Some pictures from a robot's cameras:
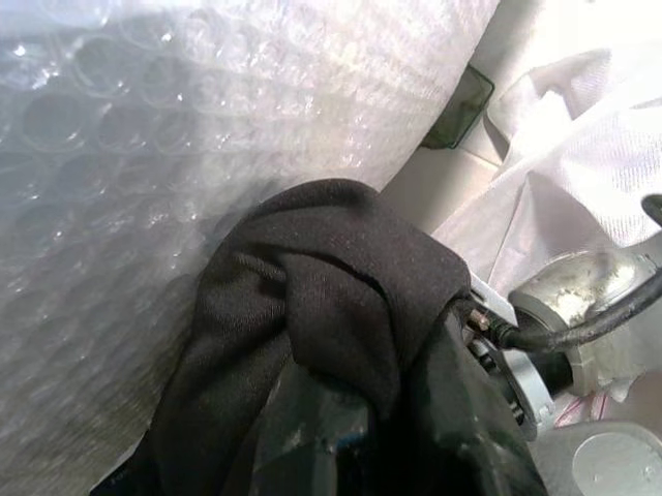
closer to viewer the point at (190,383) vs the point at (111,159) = point at (111,159)
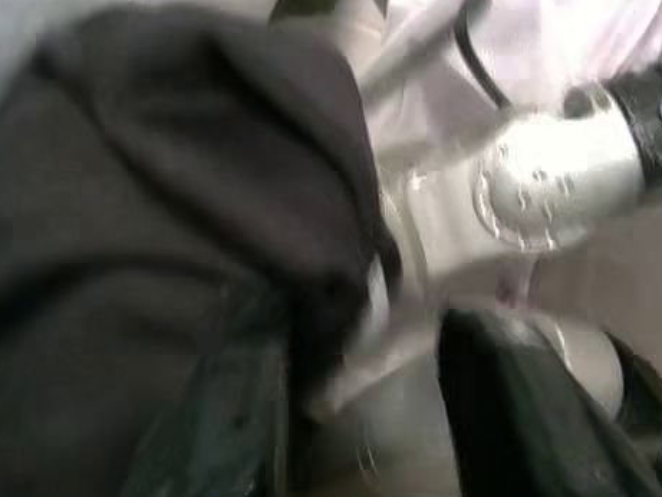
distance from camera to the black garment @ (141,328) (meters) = 0.13
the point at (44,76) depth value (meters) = 0.15
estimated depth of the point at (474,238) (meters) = 0.20
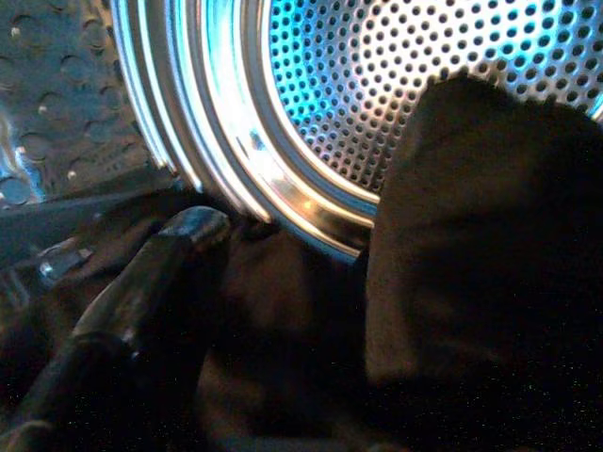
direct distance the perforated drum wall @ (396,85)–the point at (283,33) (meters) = 0.14
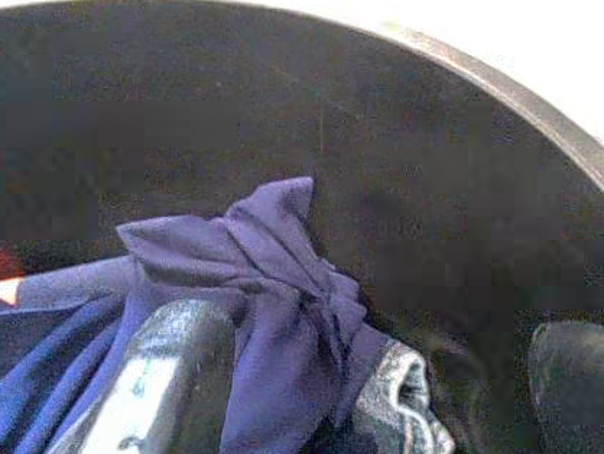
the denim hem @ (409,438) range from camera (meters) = 0.26
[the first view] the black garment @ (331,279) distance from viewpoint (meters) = 0.07
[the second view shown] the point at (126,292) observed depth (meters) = 0.13
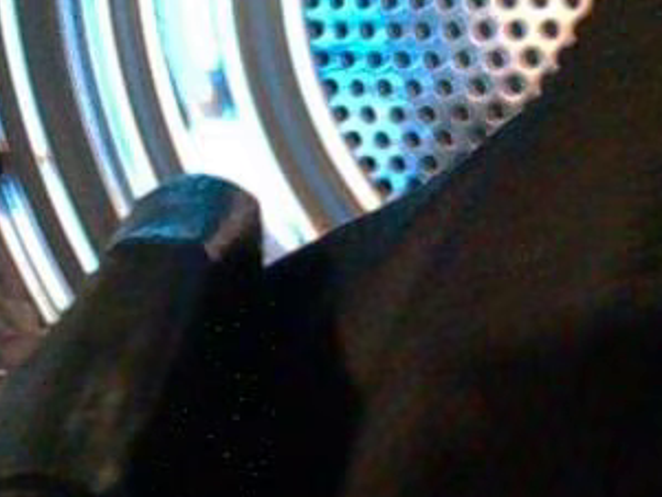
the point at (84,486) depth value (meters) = 0.06
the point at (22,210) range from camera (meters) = 0.39
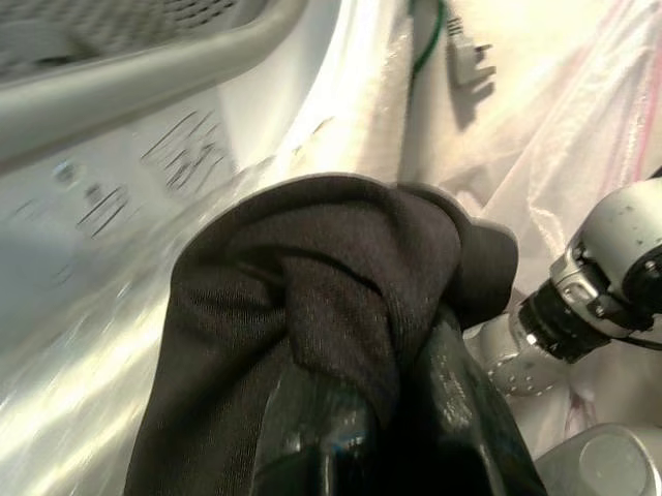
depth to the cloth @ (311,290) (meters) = 0.07
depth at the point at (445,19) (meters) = 0.39
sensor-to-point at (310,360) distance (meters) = 0.06
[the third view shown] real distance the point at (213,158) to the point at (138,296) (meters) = 0.40
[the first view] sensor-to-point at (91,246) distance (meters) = 0.08
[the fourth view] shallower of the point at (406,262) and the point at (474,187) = point at (474,187)
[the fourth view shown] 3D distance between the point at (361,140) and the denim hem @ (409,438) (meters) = 0.14
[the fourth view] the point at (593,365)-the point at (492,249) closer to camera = point at (593,365)
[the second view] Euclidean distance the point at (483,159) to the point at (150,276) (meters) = 0.12
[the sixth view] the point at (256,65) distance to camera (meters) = 0.21
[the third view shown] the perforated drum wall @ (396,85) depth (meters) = 0.39
